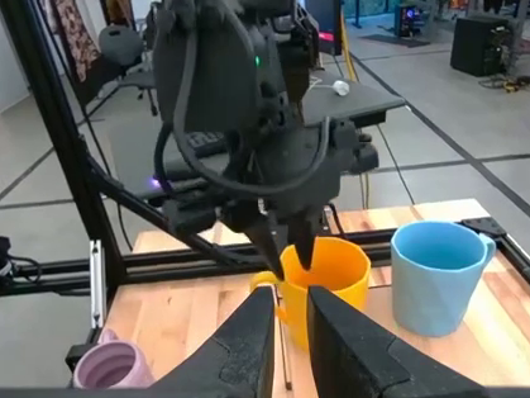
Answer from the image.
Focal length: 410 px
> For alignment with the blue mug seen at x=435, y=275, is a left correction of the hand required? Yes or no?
no
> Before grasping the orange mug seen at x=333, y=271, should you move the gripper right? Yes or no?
yes
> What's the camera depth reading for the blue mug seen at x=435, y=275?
~0.378 meters
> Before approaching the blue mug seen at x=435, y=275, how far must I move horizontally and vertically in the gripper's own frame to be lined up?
0.157 meters to the right / 0.115 meters down
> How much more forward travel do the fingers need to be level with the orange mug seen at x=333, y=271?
~0.304 meters
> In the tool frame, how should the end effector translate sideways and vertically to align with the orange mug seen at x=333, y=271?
0.074 meters to the right / 0.140 meters down
